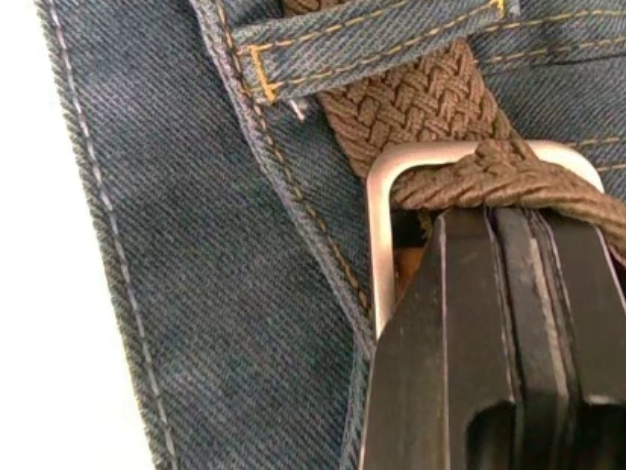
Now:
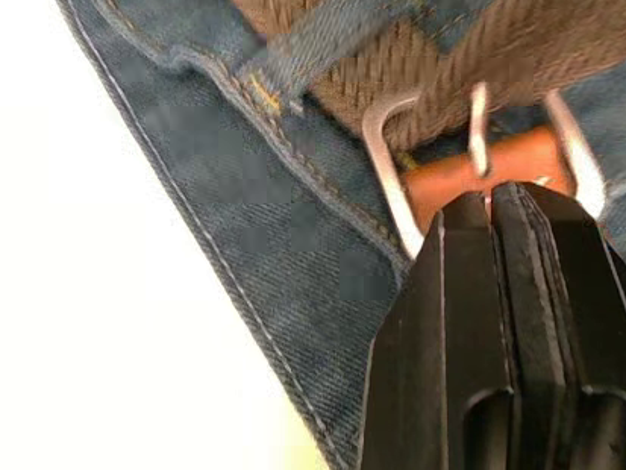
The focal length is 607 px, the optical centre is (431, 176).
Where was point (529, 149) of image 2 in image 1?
hidden
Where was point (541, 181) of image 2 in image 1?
hidden
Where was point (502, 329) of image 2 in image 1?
on the gripper
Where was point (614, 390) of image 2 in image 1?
on the gripper
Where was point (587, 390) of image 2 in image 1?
on the gripper
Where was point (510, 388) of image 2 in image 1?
on the gripper
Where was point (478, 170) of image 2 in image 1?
hidden
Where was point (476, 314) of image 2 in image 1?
on the gripper
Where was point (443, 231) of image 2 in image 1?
on the gripper
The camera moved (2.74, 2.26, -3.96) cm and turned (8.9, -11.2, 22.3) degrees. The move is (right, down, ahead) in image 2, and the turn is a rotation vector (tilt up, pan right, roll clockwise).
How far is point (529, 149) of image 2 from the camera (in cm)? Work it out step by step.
Match in image 1: hidden, so can't triangulate
Depth ≈ 11.6 cm
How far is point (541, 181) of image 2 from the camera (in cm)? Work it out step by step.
Match in image 1: hidden, so can't triangulate
Depth ≈ 11.4 cm
